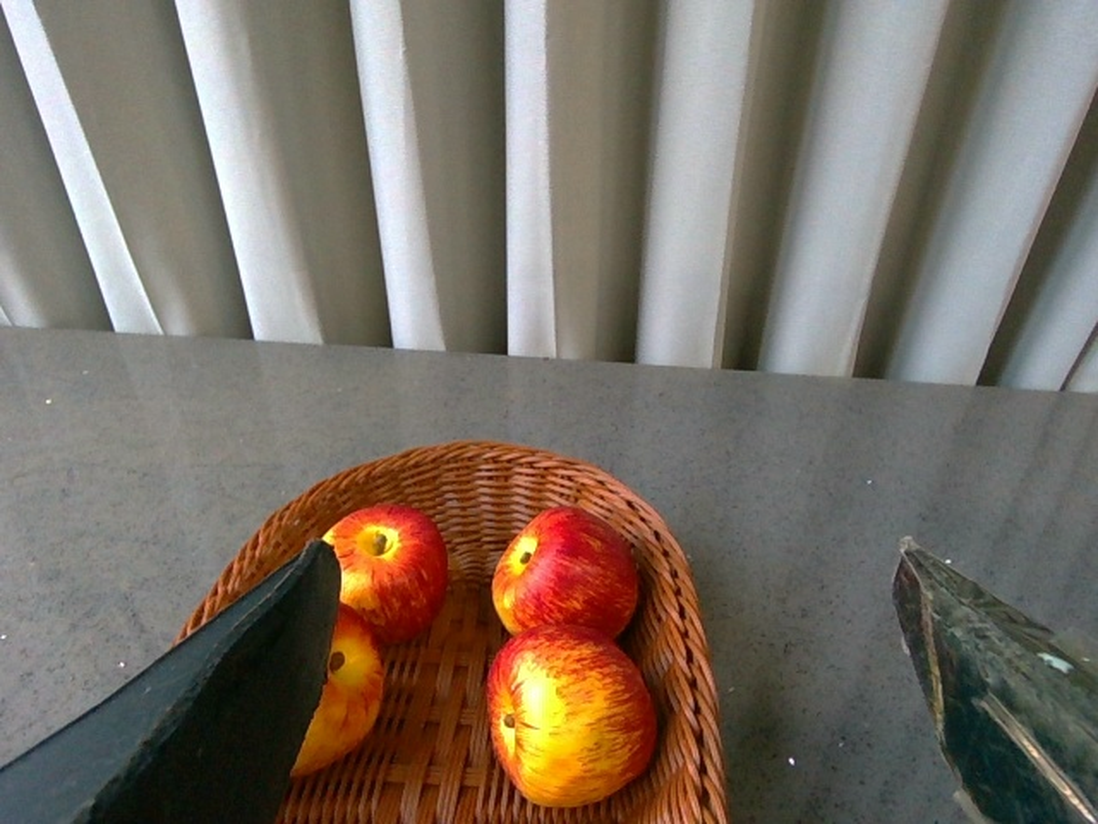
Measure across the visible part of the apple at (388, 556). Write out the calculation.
Real size ≈ 7.3 cm
Edges: (375, 505), (410, 639)
Apparent size = √((410 - 375)² + (639 - 505)²) = 138 px
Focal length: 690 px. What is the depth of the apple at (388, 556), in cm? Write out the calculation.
Distance from the camera = focal length · real size / apparent size = 690 · 7.3 / 138 = 36.5 cm
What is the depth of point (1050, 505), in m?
0.510
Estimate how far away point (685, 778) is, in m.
0.255
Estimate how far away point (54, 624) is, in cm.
40.4
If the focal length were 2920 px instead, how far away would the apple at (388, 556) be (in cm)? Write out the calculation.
Distance from the camera = focal length · real size / apparent size = 2920 · 7.3 / 138 = 154.5 cm
